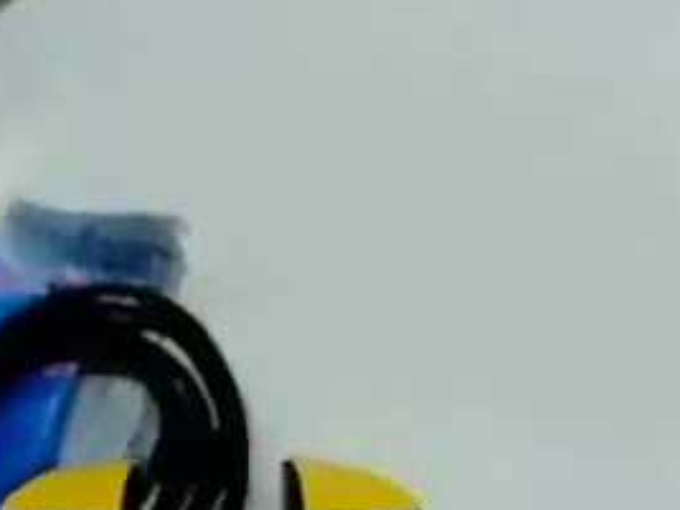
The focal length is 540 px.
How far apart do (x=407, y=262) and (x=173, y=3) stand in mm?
316

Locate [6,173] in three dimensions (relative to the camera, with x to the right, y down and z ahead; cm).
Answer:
(-18.5, -4.5, 25.8)

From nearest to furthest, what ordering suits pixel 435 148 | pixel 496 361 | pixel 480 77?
pixel 496 361, pixel 435 148, pixel 480 77

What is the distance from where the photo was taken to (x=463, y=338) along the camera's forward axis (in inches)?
6.21

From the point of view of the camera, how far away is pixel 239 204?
0.21m

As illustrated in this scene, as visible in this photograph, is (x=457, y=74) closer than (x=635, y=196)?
No

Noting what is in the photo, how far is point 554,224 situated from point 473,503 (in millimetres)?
97

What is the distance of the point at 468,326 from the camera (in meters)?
0.16

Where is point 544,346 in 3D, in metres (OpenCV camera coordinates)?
(0.062, 0.027, 0.151)

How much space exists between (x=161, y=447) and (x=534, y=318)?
113mm

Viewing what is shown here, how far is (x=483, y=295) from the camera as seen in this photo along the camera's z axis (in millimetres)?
166

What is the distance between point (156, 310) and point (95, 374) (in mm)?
29

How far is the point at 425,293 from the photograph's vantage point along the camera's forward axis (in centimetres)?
17.0

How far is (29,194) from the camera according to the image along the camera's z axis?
0.24 metres

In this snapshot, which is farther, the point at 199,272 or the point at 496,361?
the point at 199,272

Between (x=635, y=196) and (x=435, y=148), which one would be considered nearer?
(x=635, y=196)

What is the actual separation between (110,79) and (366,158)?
0.634ft

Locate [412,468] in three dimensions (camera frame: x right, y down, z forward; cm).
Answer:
(2.2, 5.5, 13.5)

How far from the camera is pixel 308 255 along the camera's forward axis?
0.19 m

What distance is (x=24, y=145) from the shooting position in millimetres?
275

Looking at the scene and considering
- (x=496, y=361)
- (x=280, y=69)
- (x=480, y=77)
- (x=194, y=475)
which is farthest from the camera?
(x=280, y=69)

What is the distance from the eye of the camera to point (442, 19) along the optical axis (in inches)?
11.12

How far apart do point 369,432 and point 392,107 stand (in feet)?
0.48
